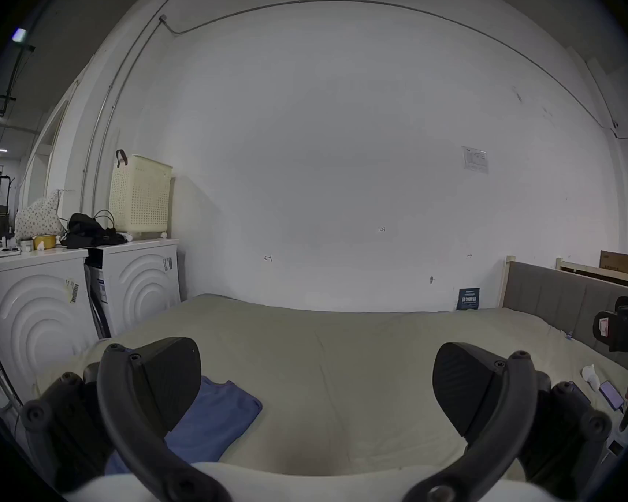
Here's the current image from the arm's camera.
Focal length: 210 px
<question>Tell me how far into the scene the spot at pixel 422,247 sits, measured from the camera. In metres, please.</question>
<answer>1.097 m</answer>
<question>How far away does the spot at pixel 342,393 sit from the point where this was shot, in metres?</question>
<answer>0.476 m</answer>
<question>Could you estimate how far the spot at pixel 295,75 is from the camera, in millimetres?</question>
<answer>1059 mm</answer>
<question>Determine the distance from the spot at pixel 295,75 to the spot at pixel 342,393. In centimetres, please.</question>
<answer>167.8 cm</answer>
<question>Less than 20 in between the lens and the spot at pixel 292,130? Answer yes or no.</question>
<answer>No</answer>
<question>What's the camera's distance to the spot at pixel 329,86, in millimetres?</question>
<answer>1051 mm</answer>
